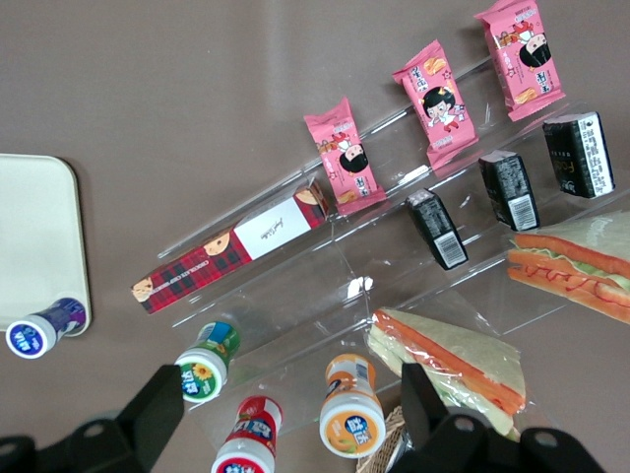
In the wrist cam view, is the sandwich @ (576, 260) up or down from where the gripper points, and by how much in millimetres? Just 18 millimetres up.
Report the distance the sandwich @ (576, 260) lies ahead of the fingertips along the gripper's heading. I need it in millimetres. 137 millimetres forward.
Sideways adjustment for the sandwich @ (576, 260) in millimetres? Something like 206 millimetres right.
